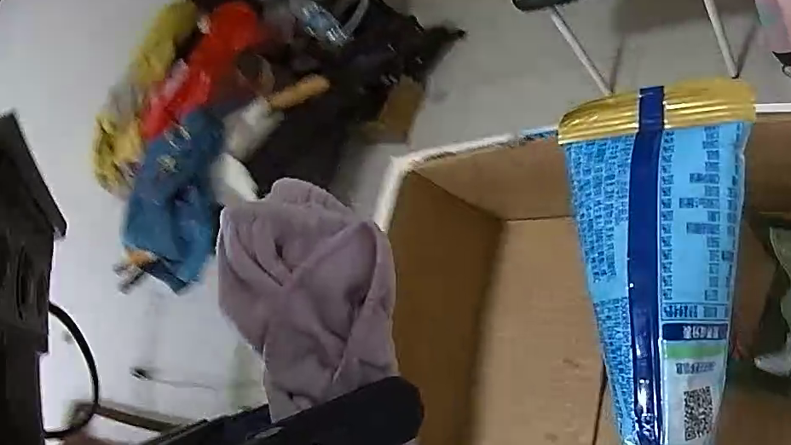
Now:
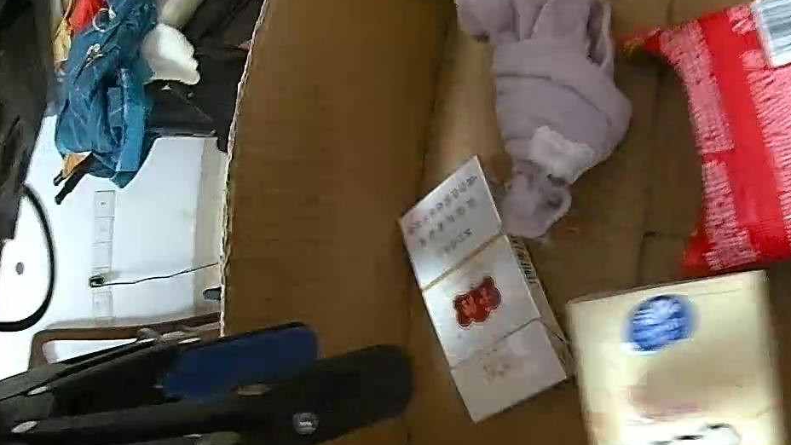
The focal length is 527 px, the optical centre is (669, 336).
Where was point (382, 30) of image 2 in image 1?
[458, 239]
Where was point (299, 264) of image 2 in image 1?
[410, 370]
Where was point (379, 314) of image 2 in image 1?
[452, 408]
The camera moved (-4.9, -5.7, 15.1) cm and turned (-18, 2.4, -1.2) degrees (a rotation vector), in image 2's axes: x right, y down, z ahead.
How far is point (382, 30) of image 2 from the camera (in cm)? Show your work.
Match in image 1: (458, 239)
Lens distortion: too large to triangulate
Depth ≈ 17.4 cm
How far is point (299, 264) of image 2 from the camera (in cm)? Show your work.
Match in image 1: (410, 370)
Lens distortion: too large to triangulate
Depth ≈ 16.9 cm
